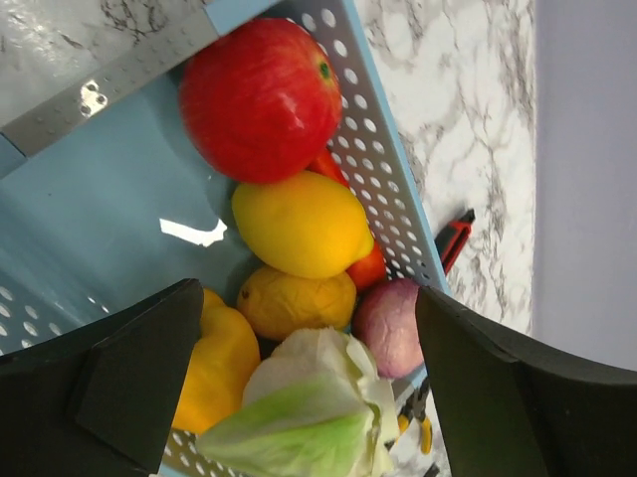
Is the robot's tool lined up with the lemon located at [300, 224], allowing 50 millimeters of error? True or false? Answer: True
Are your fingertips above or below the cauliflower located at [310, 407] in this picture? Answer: Above
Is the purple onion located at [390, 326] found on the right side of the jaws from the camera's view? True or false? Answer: True
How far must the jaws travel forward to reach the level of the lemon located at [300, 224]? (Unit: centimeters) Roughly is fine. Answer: ~7 centimeters
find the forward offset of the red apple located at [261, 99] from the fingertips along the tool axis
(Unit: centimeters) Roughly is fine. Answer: ~7 centimeters
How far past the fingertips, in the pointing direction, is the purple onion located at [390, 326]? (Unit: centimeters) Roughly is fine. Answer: ~5 centimeters
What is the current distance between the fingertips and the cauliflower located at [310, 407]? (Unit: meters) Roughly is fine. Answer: ~0.07 meters
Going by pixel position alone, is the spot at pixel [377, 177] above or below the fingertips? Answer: Above
